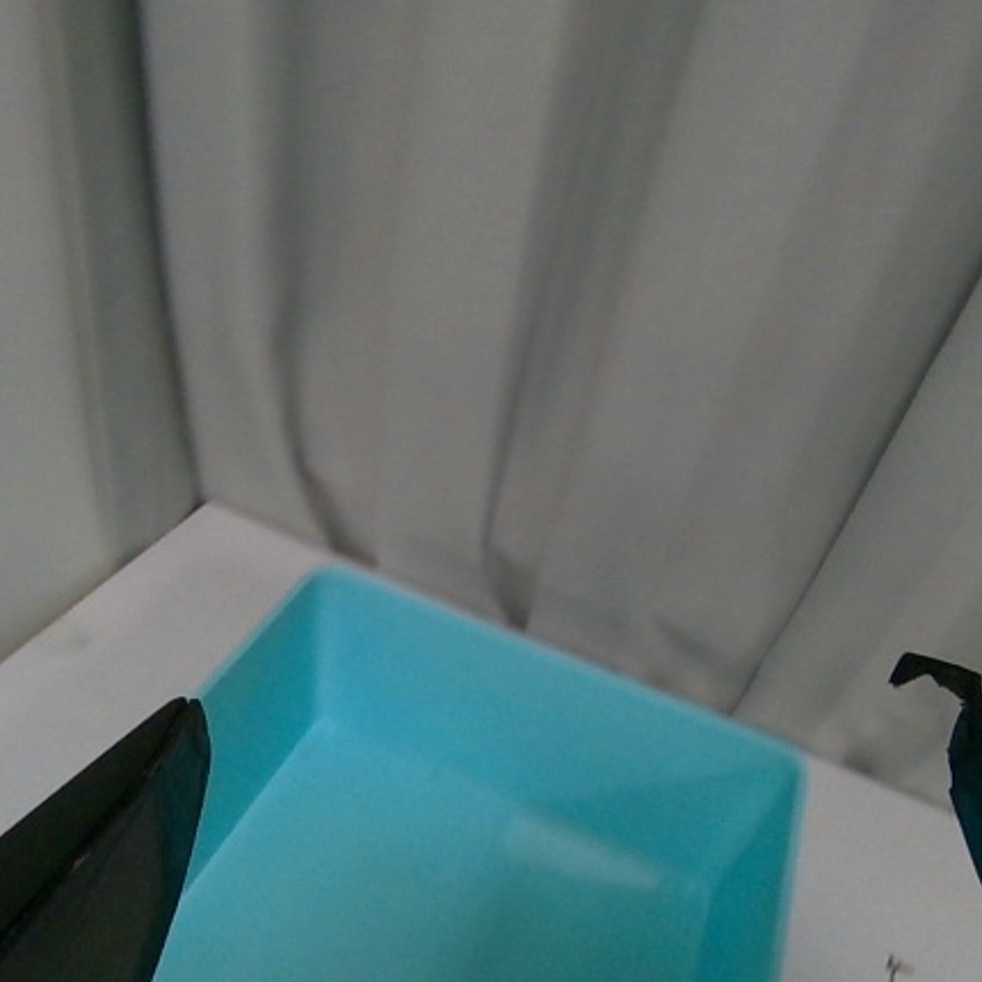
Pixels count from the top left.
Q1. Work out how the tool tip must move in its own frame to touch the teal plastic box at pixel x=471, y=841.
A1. Go 1.2 centimetres to the left, 29.2 centimetres down and 22.8 centimetres forward.

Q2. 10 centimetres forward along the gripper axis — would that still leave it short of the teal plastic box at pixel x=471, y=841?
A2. Yes

